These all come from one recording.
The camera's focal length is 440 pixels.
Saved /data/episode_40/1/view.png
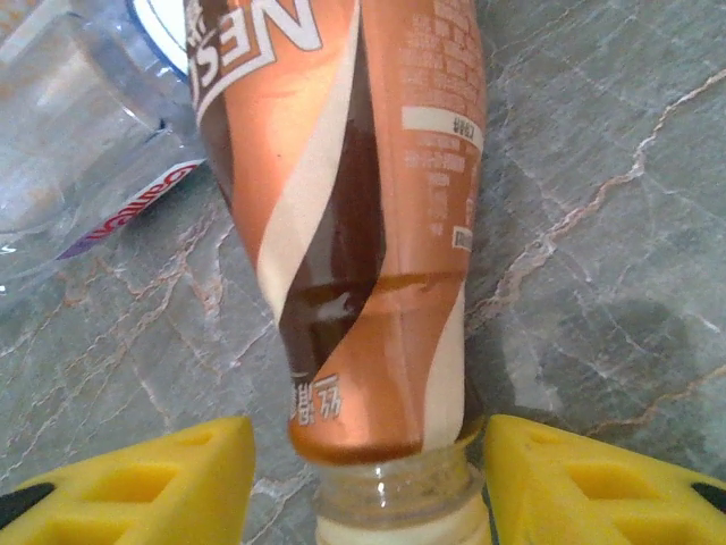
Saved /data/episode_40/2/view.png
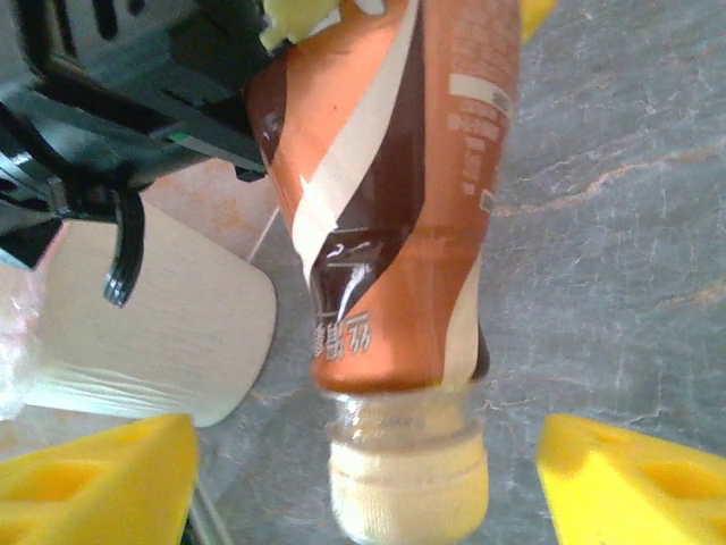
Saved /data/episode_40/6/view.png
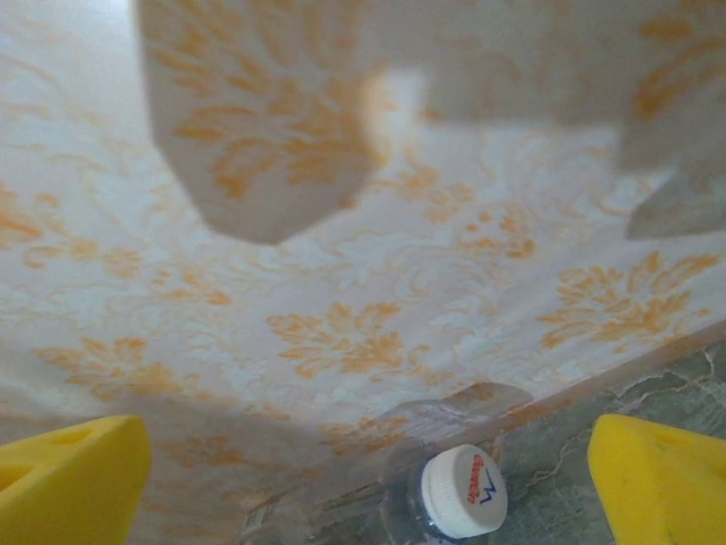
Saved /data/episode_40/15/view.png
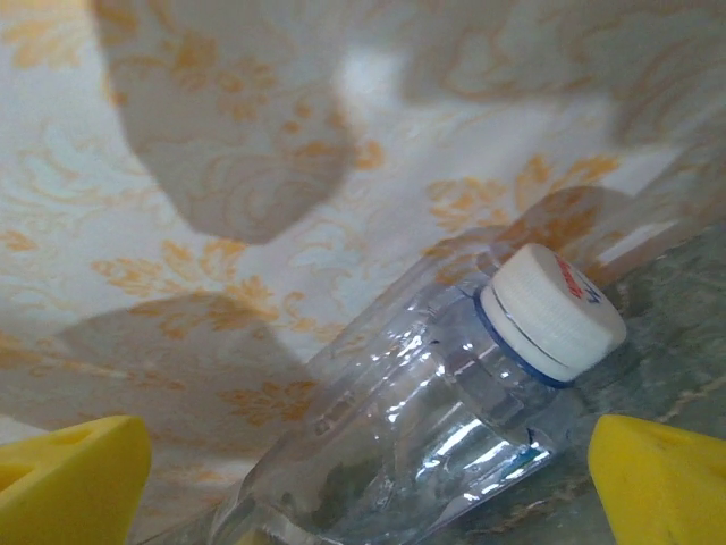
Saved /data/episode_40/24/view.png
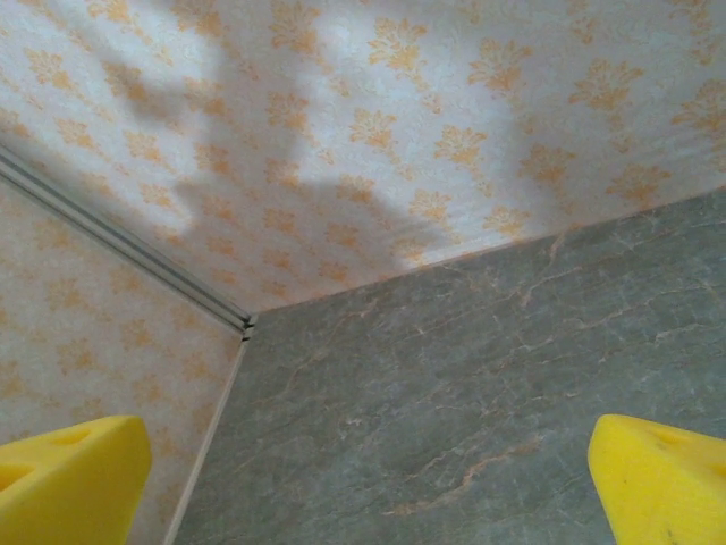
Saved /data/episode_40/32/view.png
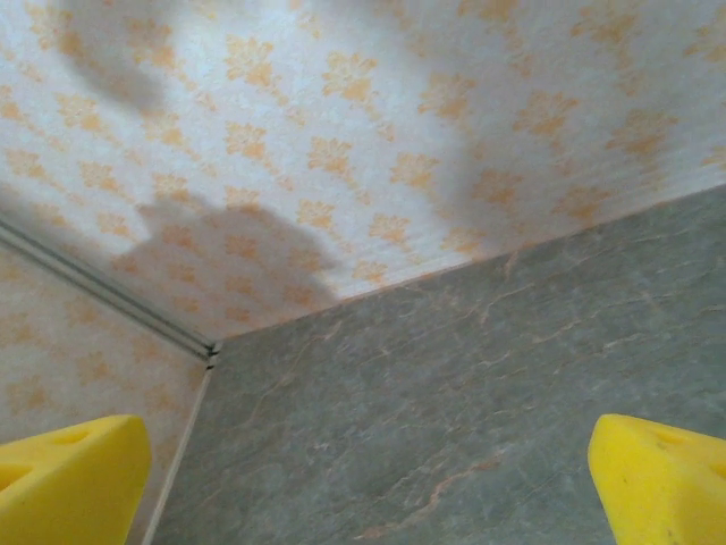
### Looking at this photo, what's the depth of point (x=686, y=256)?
0.424 m or so.

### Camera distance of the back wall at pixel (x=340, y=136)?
Looks like 0.469 m.

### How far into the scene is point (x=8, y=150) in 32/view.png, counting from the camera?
Depth: 0.546 m.

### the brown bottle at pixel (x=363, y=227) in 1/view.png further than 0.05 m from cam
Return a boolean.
True

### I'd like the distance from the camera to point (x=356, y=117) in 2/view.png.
I'd estimate 0.076 m.

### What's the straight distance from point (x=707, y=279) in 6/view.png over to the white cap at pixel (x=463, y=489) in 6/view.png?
That's roughly 0.108 m.

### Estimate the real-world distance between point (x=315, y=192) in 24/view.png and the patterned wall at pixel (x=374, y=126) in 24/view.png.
My estimate is 0.135 m.

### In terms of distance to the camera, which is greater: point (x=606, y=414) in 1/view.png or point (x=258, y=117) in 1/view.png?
Farther: point (x=606, y=414) in 1/view.png

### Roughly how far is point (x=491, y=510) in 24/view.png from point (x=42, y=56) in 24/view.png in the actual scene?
About 0.660 m.

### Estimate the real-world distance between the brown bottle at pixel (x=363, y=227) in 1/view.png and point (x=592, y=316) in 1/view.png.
About 0.055 m apart.

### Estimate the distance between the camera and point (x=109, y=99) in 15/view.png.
Around 0.084 m.

